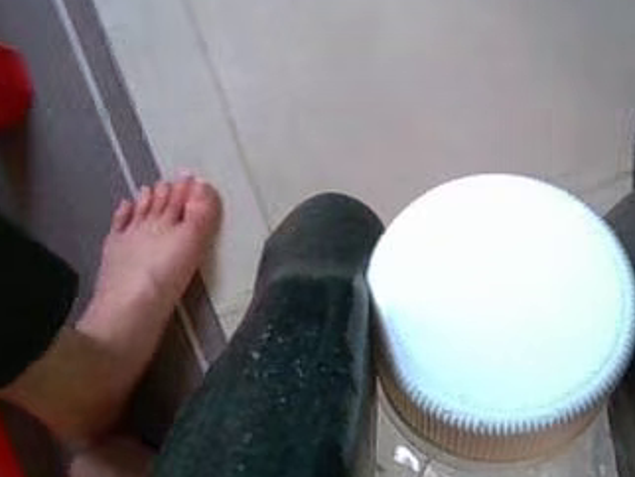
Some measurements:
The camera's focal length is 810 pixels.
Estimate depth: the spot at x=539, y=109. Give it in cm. 62.7 cm or so.
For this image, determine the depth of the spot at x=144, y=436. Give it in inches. Somewhere near 30.3 in.
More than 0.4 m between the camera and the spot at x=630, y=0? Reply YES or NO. YES.
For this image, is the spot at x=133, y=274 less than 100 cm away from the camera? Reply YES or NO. YES.
